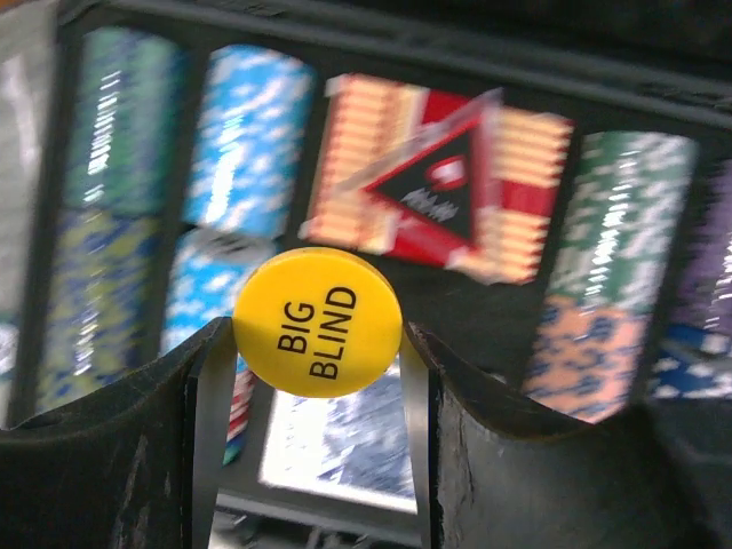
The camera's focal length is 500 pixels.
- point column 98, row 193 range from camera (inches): 7.4
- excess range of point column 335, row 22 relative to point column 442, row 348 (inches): 3.0
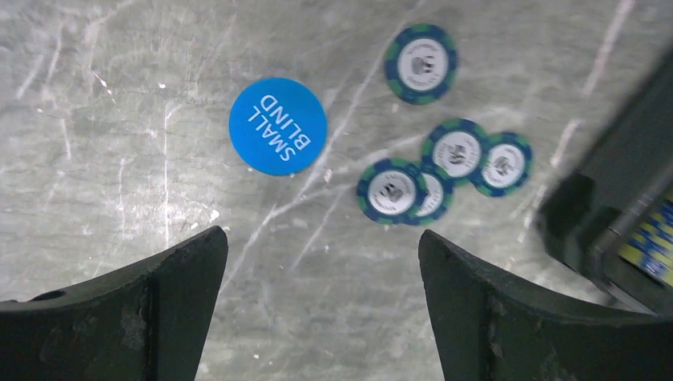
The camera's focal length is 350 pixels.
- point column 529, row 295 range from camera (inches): 3.0
